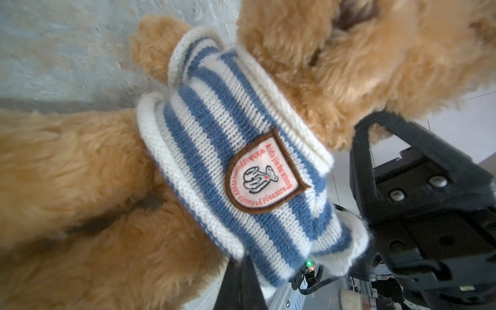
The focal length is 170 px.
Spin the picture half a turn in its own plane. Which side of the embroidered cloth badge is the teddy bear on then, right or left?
right
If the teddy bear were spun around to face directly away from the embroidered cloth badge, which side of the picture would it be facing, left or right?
left
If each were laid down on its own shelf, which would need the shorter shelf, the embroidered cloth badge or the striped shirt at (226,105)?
the embroidered cloth badge
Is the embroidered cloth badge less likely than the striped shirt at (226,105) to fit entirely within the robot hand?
no
